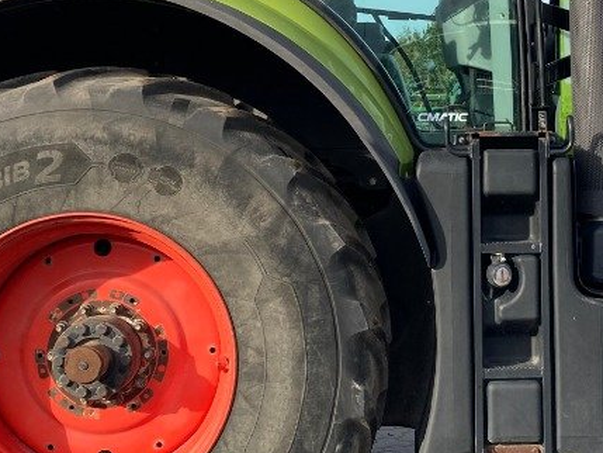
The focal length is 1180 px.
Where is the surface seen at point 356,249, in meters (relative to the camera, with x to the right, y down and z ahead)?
(0.14, 0.06, 3.03)

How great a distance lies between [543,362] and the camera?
3076 mm

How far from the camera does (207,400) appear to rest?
10.5 feet

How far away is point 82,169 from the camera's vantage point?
3096 millimetres

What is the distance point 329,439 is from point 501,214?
743 millimetres

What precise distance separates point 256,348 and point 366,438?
0.36 metres

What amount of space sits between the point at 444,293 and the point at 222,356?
0.60 m

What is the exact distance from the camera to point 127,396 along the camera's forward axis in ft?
10.5

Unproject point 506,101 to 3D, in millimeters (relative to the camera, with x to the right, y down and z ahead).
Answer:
(599, -364, 3396)

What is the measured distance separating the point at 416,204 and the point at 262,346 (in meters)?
0.55

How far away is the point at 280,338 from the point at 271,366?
3.0 inches

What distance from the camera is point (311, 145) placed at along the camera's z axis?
3.59 meters

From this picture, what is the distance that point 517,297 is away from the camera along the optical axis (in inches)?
122

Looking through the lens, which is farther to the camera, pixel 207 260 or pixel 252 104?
pixel 252 104

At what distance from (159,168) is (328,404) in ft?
2.42

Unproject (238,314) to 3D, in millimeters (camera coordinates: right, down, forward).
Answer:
(-157, 223, 3065)

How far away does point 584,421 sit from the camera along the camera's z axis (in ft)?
10.0

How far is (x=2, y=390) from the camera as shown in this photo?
131 inches

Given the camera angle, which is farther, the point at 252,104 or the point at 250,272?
the point at 252,104

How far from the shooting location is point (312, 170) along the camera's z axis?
3114 millimetres
